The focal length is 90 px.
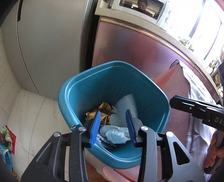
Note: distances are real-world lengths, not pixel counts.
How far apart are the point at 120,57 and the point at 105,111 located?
317mm

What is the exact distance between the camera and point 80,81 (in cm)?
16.5

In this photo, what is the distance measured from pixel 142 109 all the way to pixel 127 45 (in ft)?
1.095

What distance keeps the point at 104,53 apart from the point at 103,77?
0.967ft

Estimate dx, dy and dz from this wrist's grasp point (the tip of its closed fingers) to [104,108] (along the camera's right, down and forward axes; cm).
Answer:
(-3.1, 3.0, 18.5)

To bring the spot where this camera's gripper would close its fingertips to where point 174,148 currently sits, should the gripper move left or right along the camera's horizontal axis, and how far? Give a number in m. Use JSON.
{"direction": "right", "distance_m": 0.055}

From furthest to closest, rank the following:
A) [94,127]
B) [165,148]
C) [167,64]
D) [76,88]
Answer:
1. [167,64]
2. [76,88]
3. [94,127]
4. [165,148]

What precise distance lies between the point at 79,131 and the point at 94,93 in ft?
0.598

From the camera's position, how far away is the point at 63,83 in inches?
20.70

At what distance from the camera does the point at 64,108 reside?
0.112m

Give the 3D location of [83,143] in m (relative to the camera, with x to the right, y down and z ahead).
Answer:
(-0.025, 0.045, 0.061)

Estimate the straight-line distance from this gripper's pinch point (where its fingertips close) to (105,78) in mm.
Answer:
122

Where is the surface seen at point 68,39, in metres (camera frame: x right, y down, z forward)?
(-0.200, -0.229, 0.301)

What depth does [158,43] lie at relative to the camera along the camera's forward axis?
0.368 metres

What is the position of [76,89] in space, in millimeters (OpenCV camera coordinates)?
(-75, -1, 169)

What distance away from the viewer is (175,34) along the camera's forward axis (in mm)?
483

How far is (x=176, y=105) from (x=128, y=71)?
0.153 meters

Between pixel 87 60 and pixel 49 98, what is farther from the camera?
pixel 49 98

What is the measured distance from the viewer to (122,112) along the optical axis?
26.7 cm

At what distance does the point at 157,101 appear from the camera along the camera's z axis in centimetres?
20.1

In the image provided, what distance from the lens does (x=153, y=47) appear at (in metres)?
0.394

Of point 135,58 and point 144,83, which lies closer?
point 144,83

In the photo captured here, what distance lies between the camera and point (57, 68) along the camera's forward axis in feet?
1.401

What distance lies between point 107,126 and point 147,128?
0.180m

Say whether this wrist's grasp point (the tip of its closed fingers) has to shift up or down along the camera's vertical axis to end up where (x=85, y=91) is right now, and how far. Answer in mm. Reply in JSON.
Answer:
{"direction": "up", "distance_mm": 32}

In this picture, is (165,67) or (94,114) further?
(165,67)

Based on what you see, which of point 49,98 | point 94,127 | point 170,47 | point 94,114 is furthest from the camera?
point 49,98
